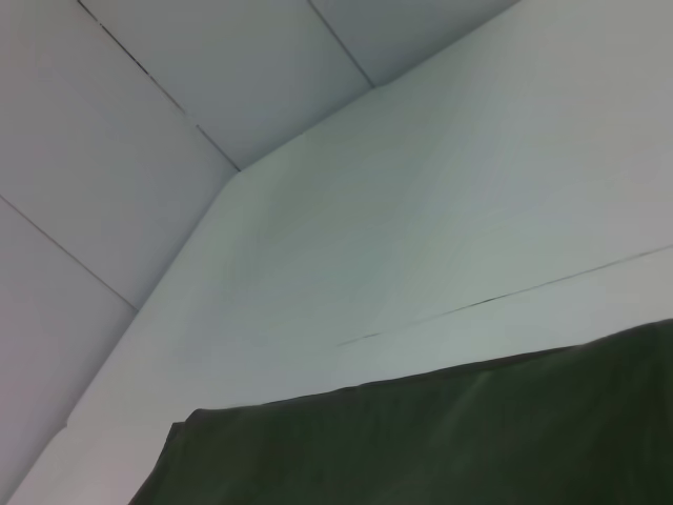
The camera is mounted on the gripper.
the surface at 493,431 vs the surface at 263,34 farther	the surface at 263,34
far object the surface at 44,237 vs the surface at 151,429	the surface at 44,237
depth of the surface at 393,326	20.5 inches
